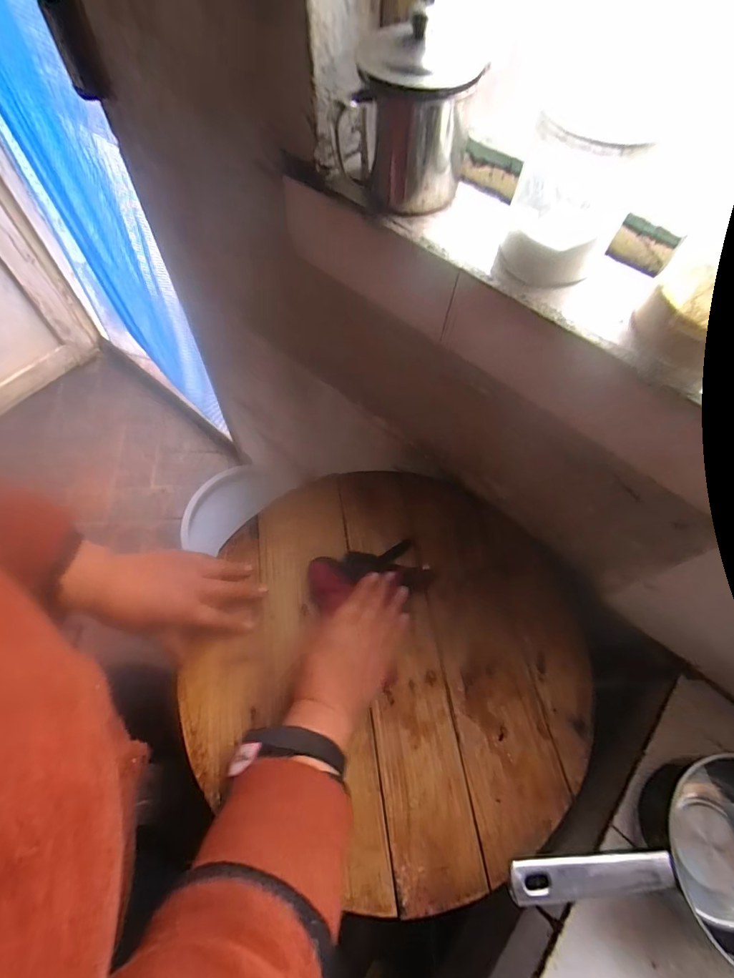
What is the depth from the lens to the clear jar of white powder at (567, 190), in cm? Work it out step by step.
Edge pixels: (590, 137), (541, 288)
Actual size parallel to the image plane ≈ 11.5 cm
Size in pixels = √((590 - 541)² + (288 - 137)²) = 159 px
Focal length ≈ 430 px
Distance = focal length × actual size / size in pixels = 430 × 11.5 / 159 = 31.1 cm
